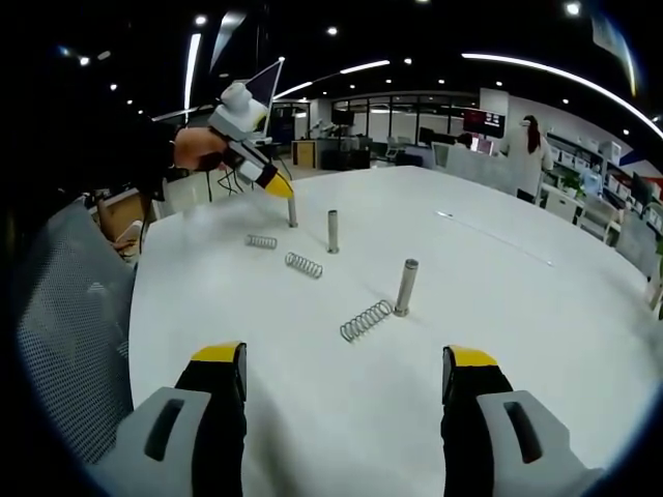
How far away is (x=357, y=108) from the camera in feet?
17.80

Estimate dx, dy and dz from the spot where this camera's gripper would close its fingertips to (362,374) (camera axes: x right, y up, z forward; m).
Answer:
(0.012, -0.030, 0.023)

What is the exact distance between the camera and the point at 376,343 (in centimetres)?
17.4

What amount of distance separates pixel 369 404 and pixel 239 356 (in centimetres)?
9.9

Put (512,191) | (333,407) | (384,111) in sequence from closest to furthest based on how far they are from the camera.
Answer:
(333,407) < (512,191) < (384,111)

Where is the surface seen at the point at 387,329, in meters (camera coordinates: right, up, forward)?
(0.043, -0.069, 0.187)

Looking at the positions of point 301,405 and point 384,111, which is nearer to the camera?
point 301,405

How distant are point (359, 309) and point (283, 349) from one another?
0.275 feet

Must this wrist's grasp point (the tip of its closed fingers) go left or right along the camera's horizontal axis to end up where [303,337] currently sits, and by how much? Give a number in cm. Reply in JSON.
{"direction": "left", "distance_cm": 3.7}

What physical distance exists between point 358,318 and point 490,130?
336.6 cm

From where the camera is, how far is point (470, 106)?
4.01 metres

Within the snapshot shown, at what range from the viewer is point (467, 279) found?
0.814 feet

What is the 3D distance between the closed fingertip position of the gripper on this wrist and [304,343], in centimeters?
6.1

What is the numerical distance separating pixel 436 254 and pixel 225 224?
386 mm

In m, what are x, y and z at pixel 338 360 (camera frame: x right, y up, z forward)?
(-0.002, -0.085, 0.160)

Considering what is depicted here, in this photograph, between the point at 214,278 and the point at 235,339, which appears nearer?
the point at 235,339

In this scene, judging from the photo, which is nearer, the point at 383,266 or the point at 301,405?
the point at 301,405

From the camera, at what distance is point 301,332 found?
0.18m

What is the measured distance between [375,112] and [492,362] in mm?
6760

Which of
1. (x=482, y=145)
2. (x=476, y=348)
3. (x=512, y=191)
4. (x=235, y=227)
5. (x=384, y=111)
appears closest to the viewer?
(x=476, y=348)

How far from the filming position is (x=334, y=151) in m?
4.76

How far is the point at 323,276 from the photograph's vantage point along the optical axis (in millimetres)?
255

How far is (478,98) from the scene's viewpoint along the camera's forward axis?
3.77 metres

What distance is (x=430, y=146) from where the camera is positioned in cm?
428.2

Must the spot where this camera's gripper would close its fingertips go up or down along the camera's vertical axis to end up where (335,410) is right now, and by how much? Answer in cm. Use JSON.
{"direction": "down", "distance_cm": 4.6}

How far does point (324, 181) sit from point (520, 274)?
1.945ft

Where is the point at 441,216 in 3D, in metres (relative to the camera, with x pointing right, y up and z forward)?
(0.218, 0.079, 0.433)
